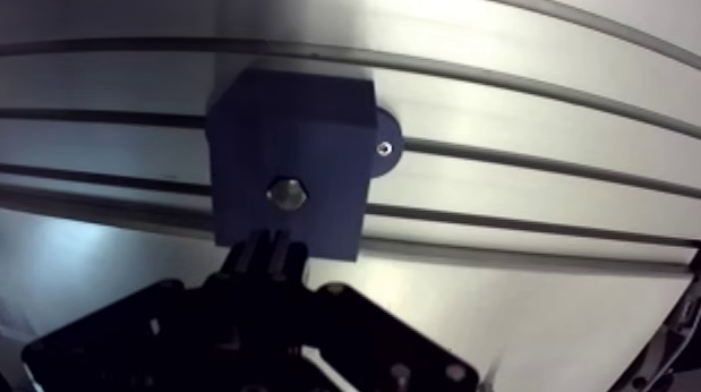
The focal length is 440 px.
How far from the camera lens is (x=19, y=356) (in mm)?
403

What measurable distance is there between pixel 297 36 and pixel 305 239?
110 millimetres

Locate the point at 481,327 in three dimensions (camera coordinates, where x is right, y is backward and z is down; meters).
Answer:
(0.108, -0.335, 0.108)

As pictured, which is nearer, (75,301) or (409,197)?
(409,197)

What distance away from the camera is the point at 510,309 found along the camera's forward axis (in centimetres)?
32.3

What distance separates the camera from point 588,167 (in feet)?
0.893

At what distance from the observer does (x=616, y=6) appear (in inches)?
8.13

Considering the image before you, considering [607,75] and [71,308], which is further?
[71,308]

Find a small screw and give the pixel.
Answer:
(383,150)

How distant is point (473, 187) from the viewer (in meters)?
0.276

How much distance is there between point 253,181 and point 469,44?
0.139m

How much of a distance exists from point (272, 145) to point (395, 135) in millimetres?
88

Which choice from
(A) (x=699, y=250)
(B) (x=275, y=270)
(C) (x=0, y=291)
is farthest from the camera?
(C) (x=0, y=291)

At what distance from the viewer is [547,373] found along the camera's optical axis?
37.4 centimetres

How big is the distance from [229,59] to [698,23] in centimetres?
30.6

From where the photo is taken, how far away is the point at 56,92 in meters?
0.240

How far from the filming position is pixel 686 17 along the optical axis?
0.667 ft

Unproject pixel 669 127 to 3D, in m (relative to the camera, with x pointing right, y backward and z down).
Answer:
(0.232, -0.250, -0.051)
